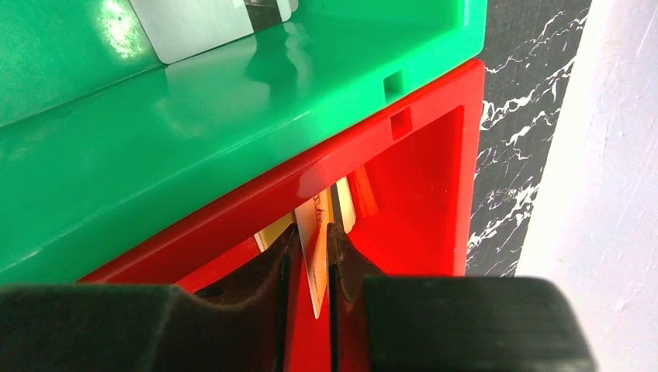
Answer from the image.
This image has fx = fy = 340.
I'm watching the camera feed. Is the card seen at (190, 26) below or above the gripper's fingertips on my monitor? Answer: Above
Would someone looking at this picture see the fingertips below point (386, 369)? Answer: No
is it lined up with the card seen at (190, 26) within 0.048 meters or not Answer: No
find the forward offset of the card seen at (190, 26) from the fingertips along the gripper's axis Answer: 3.4 centimeters
